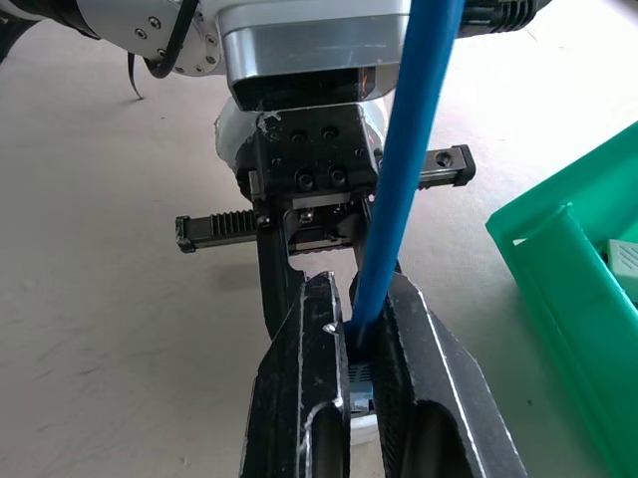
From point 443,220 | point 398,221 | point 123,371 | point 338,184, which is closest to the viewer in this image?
point 398,221

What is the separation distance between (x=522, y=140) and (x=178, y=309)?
0.22 metres

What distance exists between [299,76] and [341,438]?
82 mm

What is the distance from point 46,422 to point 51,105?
20.8cm

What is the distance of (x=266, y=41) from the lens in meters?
0.09

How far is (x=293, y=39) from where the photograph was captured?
0.09 meters

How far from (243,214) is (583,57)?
0.31 meters

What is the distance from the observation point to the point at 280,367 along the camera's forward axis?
0.06 m

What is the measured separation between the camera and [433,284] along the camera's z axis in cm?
18.6

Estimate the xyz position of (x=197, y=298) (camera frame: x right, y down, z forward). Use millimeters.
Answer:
(-52, 26, 176)

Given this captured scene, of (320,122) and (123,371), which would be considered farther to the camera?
(123,371)

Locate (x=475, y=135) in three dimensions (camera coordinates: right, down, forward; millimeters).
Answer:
(102, -65, 246)

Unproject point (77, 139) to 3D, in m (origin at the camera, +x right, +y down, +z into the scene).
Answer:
(-0.145, -0.061, 0.239)

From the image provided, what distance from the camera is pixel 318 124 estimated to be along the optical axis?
12.5cm

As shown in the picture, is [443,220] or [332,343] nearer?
[332,343]

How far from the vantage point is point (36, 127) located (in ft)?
0.81

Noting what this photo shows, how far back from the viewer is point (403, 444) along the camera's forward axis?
6.3 centimetres

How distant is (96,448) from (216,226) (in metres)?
0.09

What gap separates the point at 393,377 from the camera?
0.213 feet

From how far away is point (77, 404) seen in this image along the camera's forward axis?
0.497 ft

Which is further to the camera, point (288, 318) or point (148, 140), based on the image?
point (148, 140)

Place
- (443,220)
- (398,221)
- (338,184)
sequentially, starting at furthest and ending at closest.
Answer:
(443,220)
(338,184)
(398,221)

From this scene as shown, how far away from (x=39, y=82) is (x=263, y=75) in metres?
0.27
